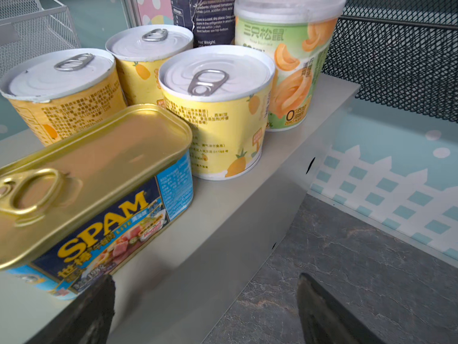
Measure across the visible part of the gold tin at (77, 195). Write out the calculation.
Actual size ~ 7.1 cm
Edges: (53, 144), (114, 271)
Size in pixels = sqrt((114 - 53)**2 + (271 - 144)**2) = 141 px
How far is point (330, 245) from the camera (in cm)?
47.1
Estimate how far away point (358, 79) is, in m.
0.245
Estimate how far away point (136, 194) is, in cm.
9.6
